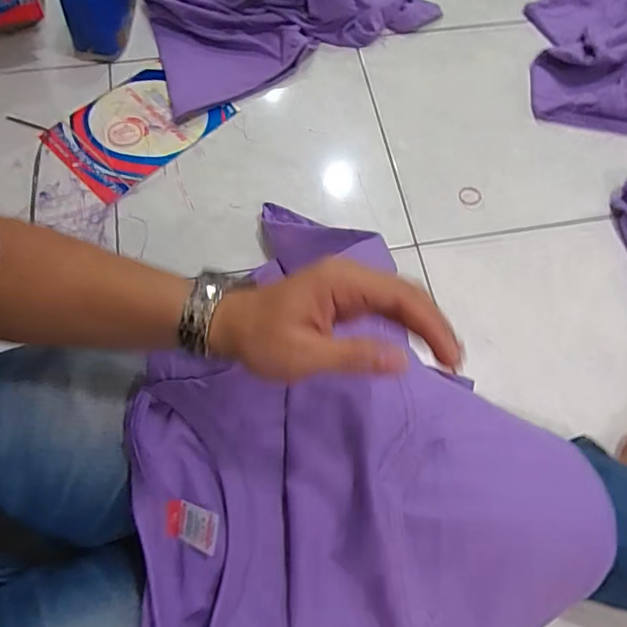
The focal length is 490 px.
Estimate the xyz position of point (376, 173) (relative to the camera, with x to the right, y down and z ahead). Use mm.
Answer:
(90, -201, 703)

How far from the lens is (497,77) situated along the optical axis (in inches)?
31.25

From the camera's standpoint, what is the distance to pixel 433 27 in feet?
2.68

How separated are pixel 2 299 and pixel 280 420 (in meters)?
0.21

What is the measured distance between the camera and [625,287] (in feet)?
2.14

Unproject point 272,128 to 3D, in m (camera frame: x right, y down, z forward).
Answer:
(-0.062, -0.275, 0.727)

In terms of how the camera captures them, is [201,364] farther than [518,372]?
No

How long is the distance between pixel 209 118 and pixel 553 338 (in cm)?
56.7

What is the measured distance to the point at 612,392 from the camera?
598 millimetres

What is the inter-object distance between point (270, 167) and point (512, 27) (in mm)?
497

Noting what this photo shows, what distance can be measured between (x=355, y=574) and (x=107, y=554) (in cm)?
21.4

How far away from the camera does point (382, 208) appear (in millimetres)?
684

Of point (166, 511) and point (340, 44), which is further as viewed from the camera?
point (340, 44)

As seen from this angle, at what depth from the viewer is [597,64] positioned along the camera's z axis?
738mm

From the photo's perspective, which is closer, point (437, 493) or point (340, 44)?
point (437, 493)

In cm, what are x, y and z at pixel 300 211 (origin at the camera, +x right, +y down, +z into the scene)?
(-1.8, -14.2, 67.8)

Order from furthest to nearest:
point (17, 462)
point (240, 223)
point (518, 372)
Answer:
point (240, 223) > point (518, 372) > point (17, 462)

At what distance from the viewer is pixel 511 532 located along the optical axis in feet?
1.38

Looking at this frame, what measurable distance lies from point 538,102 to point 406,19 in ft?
0.83

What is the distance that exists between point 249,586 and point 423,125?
0.66 metres

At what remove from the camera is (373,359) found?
264 millimetres

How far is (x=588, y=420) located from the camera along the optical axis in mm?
584

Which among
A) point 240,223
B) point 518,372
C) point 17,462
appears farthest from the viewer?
point 240,223
